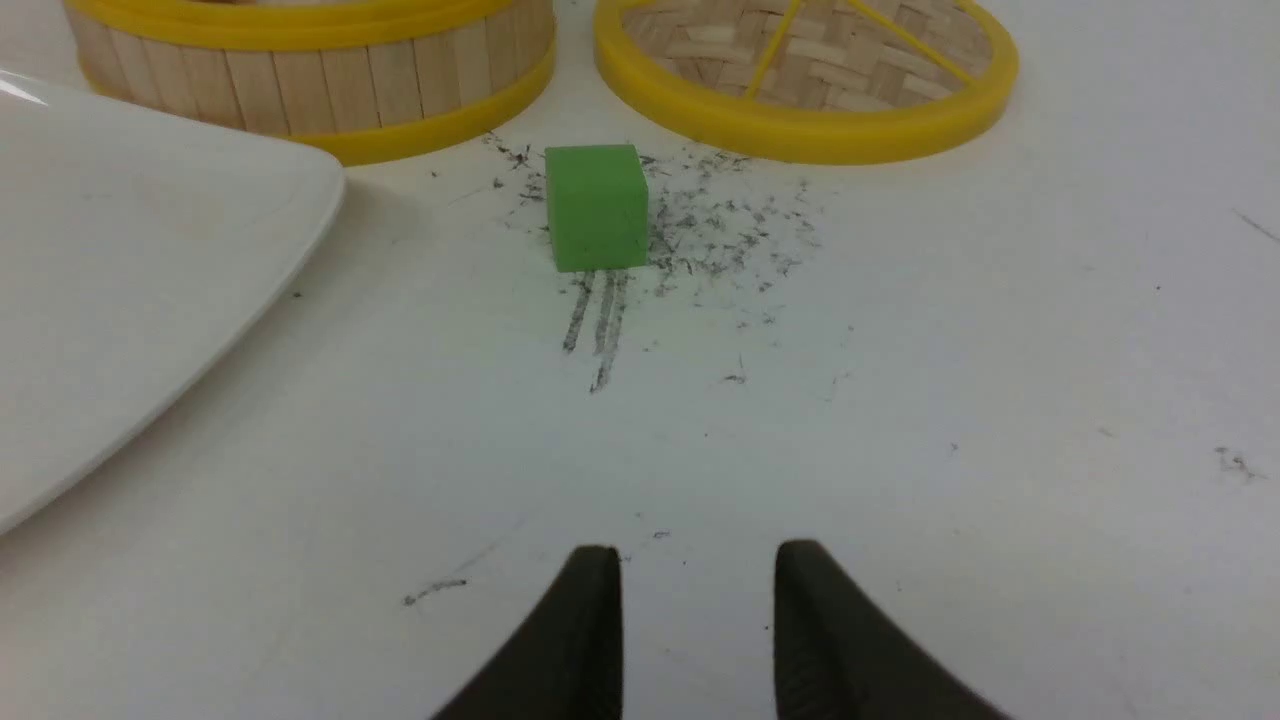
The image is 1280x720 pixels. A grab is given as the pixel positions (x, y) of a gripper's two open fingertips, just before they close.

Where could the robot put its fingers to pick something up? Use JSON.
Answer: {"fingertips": [[519, 228], [669, 227]]}

